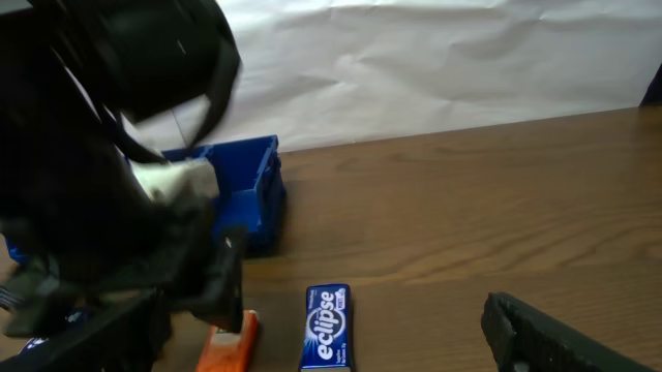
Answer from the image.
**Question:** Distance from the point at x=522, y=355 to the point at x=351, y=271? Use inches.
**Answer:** About 10.4 in

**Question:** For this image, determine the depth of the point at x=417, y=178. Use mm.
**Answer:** About 483 mm

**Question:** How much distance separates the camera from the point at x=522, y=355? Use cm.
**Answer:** About 8.4 cm

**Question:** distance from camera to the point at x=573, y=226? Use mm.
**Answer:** About 354 mm

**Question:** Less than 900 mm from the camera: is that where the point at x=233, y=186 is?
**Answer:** Yes

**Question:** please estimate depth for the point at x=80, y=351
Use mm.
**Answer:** About 65 mm

